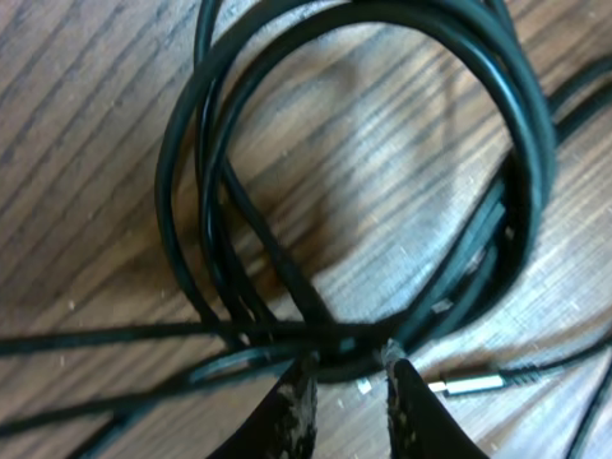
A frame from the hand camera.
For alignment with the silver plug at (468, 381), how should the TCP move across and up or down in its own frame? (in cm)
Right: 4.3 cm, down: 5.1 cm.
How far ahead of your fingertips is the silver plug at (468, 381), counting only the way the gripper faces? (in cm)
4.7 cm.
